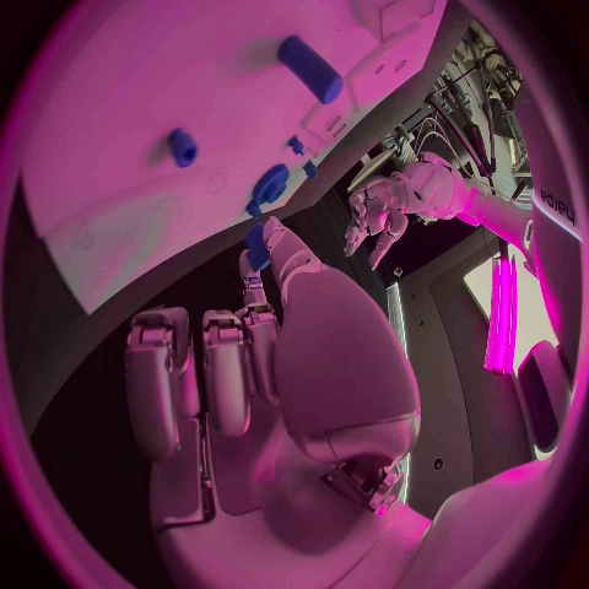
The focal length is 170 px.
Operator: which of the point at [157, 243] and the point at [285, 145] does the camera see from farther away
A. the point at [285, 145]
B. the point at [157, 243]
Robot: A.
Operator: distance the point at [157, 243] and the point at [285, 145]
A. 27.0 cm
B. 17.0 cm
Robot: B.
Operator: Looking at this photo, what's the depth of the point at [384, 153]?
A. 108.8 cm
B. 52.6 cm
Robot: A.
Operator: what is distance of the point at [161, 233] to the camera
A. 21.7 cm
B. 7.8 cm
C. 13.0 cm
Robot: C.
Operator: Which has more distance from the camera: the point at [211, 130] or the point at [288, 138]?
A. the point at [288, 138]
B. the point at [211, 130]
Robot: A.
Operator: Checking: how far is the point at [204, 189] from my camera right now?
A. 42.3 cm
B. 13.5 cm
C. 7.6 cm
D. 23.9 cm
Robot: B.
